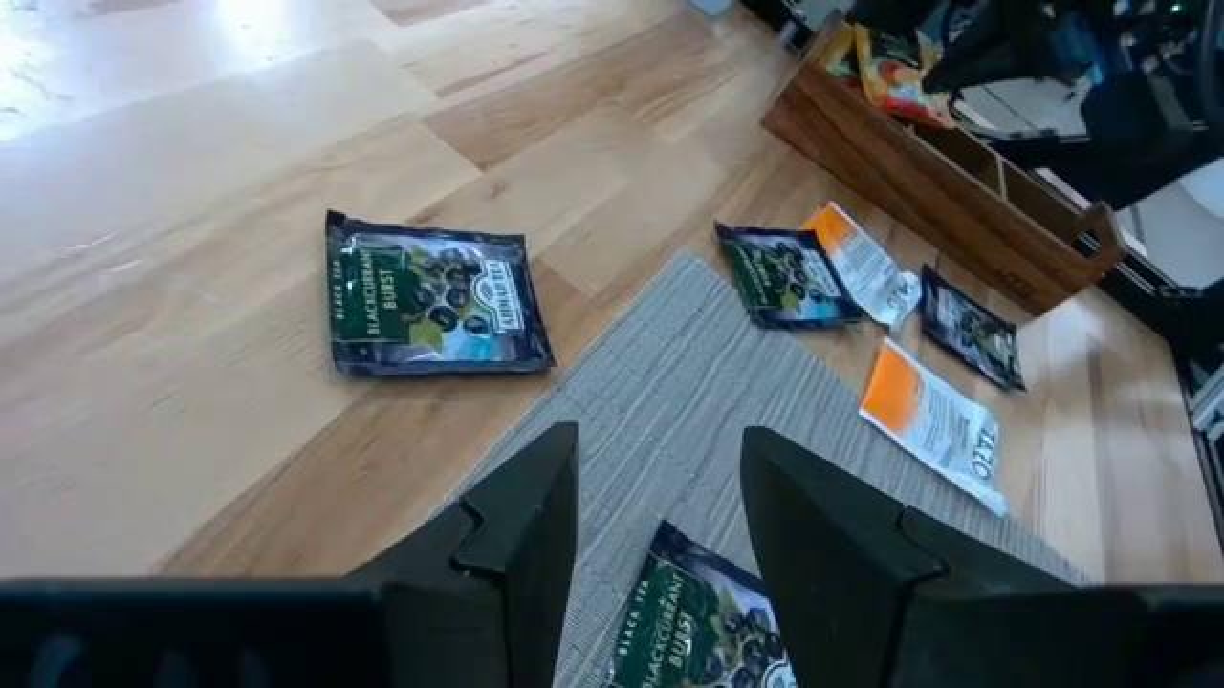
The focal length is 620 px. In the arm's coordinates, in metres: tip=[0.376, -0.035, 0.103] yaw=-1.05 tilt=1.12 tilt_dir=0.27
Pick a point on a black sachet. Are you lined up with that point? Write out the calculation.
Black sachet: at (699, 631)
Spot straight below the gripper: (494, 614)
Offset right in the picture ≈ 0.065 m
Offset up in the picture ≈ 0.003 m
Picture right, in the arm's axes = (cos(yaw), sin(yaw)) = (cos(-1.05), sin(-1.05)) = (0.498, -0.867)
Picture up, in the arm's axes = (-sin(yaw), cos(yaw)) = (0.867, 0.498)
Move = offset right * picture right + offset up * picture up = 0.065 * (0.498, -0.867) + 0.003 * (0.867, 0.498) = (0.035, -0.055) m
New position = tip + move = (0.376, -0.035) + (0.035, -0.055) = (0.411, -0.090) m
Distance to move = sqrt(0.035^2 + (-0.055)^2) = 0.065 m
Lined up (within 0.02 m)? 0.065 >= 0.02, so no
